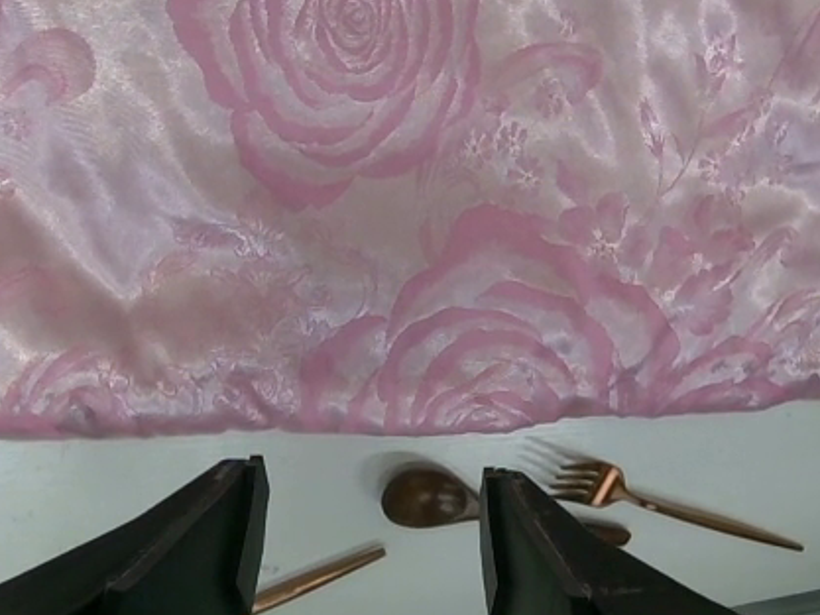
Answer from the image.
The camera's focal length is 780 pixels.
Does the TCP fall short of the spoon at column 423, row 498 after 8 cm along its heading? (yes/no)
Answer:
Yes.
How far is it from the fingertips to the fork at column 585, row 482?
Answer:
0.295 m from the fingertips.
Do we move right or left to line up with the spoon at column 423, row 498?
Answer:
The spoon at column 423, row 498? right.
